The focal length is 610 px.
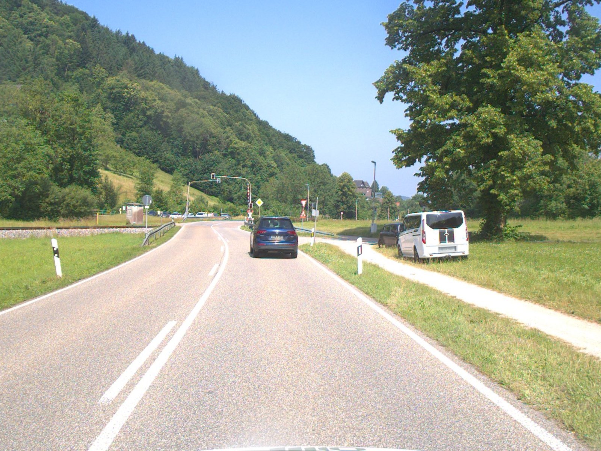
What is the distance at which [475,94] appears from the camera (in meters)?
36.8

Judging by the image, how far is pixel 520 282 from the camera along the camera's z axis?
14982 mm

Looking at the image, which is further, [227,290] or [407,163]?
[407,163]

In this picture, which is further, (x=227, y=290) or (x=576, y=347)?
(x=227, y=290)

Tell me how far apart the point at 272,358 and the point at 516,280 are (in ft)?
36.4

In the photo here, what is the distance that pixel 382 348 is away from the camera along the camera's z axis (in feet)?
24.6

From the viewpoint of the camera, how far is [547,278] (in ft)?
49.4

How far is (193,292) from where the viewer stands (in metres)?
13.1

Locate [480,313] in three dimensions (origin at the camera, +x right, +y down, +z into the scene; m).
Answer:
(2.97, 1.39, 10.09)

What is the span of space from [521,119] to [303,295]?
3032 centimetres

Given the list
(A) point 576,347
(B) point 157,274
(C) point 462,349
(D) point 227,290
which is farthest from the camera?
(B) point 157,274

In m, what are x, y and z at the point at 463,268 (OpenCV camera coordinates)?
(4.93, 1.25, 18.52)

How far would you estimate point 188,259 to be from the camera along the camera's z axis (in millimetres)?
23225

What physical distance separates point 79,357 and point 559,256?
61.3ft

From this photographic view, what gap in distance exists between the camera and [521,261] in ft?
66.5

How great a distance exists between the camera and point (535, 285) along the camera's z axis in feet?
47.5

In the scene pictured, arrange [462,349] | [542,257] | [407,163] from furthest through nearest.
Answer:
[407,163], [542,257], [462,349]

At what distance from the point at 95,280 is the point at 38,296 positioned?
349 cm

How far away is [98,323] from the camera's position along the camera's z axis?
9124mm

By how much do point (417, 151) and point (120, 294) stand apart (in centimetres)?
2671

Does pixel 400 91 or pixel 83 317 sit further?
pixel 400 91

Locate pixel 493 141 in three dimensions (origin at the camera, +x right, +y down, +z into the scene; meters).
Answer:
(10.72, -4.45, 33.91)

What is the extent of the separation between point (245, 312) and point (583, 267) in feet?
35.8
